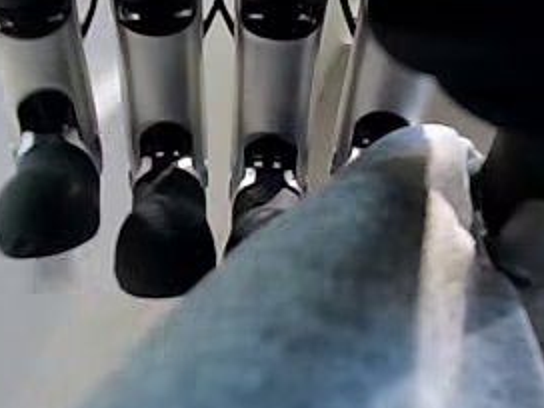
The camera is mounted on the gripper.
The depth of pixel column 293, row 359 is 6.7 cm.
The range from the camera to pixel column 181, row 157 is 14.7 cm.
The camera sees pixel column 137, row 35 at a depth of 13.0 cm.
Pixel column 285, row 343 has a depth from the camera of 6.8 cm.
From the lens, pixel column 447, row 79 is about 7.3 cm away.
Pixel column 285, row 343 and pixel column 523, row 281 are 5.0 cm apart.
